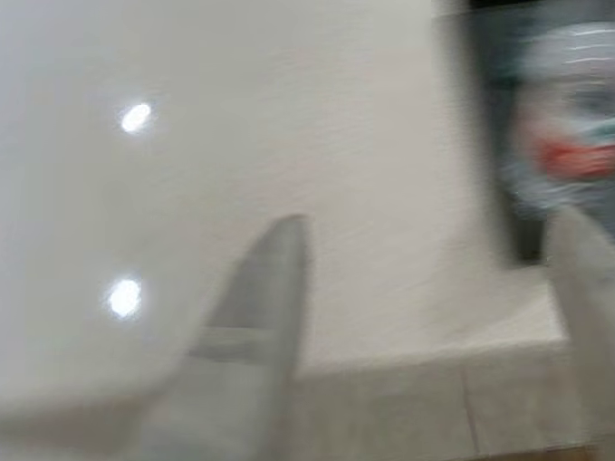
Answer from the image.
How far does the camera sit from the surface at (150, 257)? Reply in plain English. The depth is 17.8 in.
Quick one: depth of the surface at (408, 26)? Reply in plain English. Roughly 20.4 in from the viewpoint.
Is the surface at (16, 26) nearer to the camera than the surface at (27, 352), or the other way round? Reply in plain English. The surface at (27, 352) is the nearer one.
Which one's further back, the surface at (18, 147) or the surface at (595, 106)? Reply in plain English. The surface at (18, 147).
What's the depth of the surface at (6, 272) in this frame? Reply in plain English. Approximately 18.3 in.
